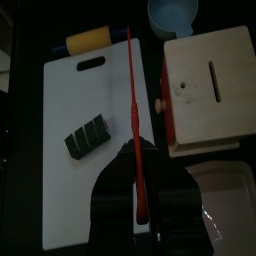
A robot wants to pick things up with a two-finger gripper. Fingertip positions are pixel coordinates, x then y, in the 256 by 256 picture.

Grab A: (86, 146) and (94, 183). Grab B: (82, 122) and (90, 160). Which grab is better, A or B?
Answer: B

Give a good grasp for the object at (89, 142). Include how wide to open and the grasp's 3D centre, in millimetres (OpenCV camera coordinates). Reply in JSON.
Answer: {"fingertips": [[86, 122], [94, 156]], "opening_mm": 69, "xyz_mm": [-92, 19, 370]}

